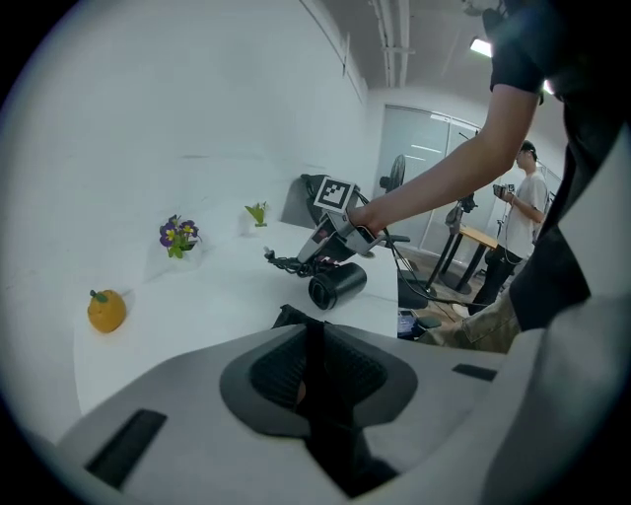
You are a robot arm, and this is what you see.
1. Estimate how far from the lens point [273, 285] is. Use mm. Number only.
357
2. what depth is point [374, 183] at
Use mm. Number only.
2280
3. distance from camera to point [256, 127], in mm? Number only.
474
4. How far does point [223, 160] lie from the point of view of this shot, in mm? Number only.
414
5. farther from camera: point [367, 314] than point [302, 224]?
no
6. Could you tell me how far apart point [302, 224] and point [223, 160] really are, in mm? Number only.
682
